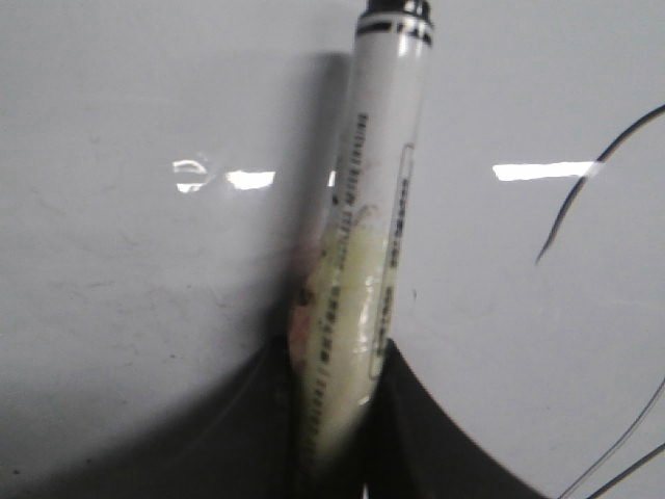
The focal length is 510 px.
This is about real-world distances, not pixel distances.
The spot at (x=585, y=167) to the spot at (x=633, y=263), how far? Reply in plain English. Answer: Taking depth into account, the spot at (x=585, y=167) and the spot at (x=633, y=263) are 3.5cm apart.
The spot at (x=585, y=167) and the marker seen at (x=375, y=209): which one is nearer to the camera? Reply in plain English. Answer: Comparing how far the spot at (x=585, y=167) and the marker seen at (x=375, y=209) are from the camera, the nearer is the marker seen at (x=375, y=209).
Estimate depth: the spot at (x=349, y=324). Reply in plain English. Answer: The depth of the spot at (x=349, y=324) is 8.9cm.
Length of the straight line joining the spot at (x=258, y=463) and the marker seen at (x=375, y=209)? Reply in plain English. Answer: The distance from the spot at (x=258, y=463) to the marker seen at (x=375, y=209) is 4.3cm.
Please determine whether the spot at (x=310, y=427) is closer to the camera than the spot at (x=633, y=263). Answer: Yes
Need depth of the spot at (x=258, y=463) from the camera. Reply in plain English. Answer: The spot at (x=258, y=463) has a depth from the camera of 6.8cm.
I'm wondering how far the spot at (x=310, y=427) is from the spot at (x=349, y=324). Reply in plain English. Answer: The real-world distance between the spot at (x=349, y=324) and the spot at (x=310, y=427) is approximately 2.0cm.
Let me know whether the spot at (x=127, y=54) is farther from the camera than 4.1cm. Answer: Yes
